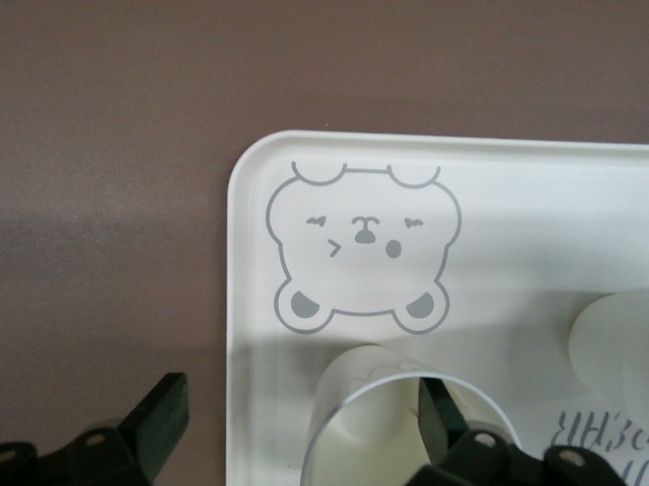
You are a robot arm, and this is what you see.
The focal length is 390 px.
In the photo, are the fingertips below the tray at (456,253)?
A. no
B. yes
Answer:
B.
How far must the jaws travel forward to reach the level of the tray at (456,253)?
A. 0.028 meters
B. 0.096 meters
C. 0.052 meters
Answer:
C.
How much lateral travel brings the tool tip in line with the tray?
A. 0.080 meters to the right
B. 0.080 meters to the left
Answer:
A.
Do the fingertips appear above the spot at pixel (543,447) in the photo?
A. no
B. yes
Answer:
B.
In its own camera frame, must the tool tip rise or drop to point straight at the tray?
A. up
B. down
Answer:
A.
